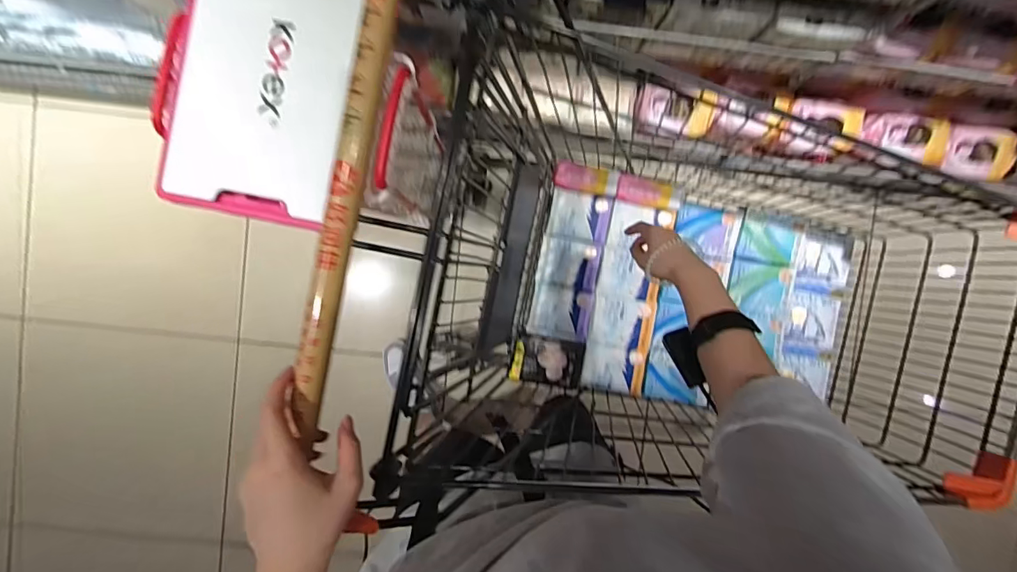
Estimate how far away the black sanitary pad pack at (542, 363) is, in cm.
91.3
